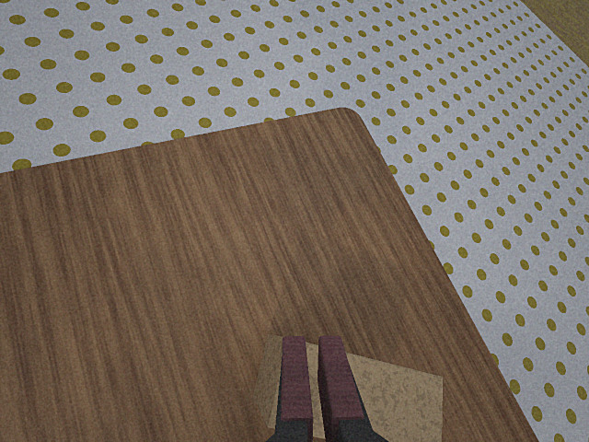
Now find how far the point at (165, 227) is from the point at (188, 427). Reply in plain English. Answer: The 3D distance between the point at (188, 427) and the point at (165, 227) comes to 12.2 centimeters.
Quick one: depth of the point at (272, 3)? Reply in plain English. Answer: The point at (272, 3) sits 30.5 centimeters from the camera.
how much deeper in the frame is the point at (129, 153) than the point at (213, 404)
Reply in plain English. Answer: The camera's distance to the point at (129, 153) is greater than its distance to the point at (213, 404) by 3.9 centimeters.
What's the distance from my viewpoint to the point at (165, 227)? Reply in plain English. Answer: The point at (165, 227) is at a depth of 19.6 centimeters.
How far off is the box @ (381, 388) from whoever took this picture? Reply in plain English. Answer: Looking through the camera, the box @ (381, 388) is about 13.8 centimeters away.
Tell me how far it is between the point at (272, 3) and the box @ (381, 388). Reply in plain English. Answer: The estimated distance from the box @ (381, 388) to the point at (272, 3) is 36.4 centimeters.
In this photo, does the point at (329, 77) lie less than 50 centimeters from the point the shot was taken from? Return a boolean. Answer: true
